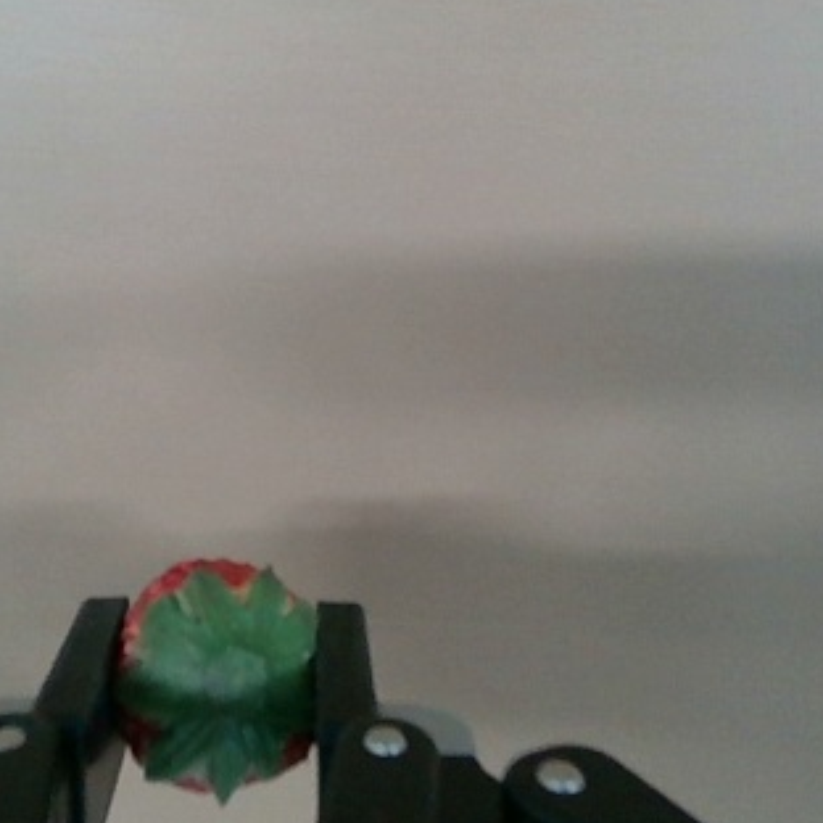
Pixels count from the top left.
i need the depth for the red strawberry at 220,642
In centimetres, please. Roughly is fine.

14

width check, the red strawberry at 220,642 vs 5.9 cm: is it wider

No

